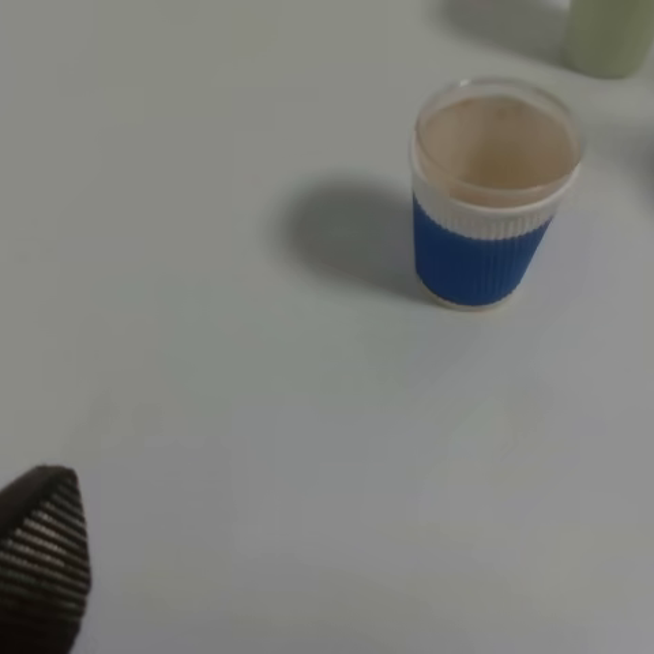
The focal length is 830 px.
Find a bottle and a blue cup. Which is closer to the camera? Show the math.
Bottle: pixel (611, 33), depth ≈ 30.5 cm
Blue cup: pixel (477, 232), depth ≈ 22.8 cm
Comparison: 22.8 < 30.5
Closer: blue cup
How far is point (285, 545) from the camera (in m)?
0.225
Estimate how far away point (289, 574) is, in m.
0.221
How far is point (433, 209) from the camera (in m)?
0.229
